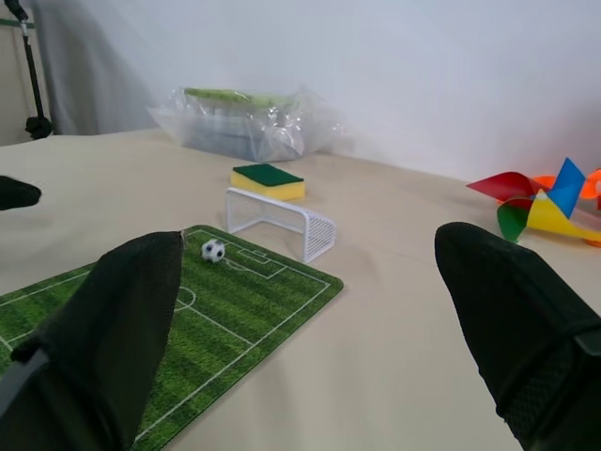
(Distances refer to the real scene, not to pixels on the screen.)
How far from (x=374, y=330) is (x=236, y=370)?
0.11 meters

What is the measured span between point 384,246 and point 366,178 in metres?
0.31

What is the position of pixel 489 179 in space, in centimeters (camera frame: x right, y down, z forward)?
(29.1, -6.7, 54.8)

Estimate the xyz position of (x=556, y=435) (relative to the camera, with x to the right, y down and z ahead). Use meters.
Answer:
(0.044, 0.035, 0.061)

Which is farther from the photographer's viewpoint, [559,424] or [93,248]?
[93,248]

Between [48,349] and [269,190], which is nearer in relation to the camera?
[48,349]

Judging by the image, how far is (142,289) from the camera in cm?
7.4

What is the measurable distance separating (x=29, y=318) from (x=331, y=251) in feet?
0.91

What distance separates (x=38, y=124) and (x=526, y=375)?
4.479 feet

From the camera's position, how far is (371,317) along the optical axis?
30.1 centimetres

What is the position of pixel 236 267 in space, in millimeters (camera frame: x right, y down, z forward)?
(-57, 42, 360)

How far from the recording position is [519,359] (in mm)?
67

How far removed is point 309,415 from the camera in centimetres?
21.2

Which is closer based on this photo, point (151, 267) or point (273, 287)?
point (151, 267)

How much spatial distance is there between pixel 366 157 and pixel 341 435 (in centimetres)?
71.3

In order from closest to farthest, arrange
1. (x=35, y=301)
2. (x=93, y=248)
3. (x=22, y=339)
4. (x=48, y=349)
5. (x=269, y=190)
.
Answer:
(x=48, y=349)
(x=22, y=339)
(x=35, y=301)
(x=93, y=248)
(x=269, y=190)

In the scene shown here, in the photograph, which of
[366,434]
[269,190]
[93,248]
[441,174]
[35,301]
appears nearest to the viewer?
[366,434]

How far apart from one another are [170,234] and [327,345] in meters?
0.20

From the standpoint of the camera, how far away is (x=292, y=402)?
0.719 feet

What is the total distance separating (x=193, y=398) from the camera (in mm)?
216

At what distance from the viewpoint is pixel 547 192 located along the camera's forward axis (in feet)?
1.59

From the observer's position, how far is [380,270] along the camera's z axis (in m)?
0.37

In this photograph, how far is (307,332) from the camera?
28.0cm
